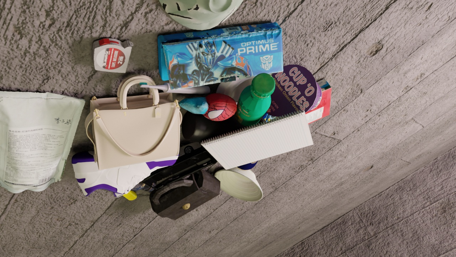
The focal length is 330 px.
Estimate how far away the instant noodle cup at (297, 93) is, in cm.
80.3
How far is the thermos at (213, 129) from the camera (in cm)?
83.0
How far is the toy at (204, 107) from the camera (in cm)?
72.3
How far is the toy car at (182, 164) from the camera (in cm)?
88.2
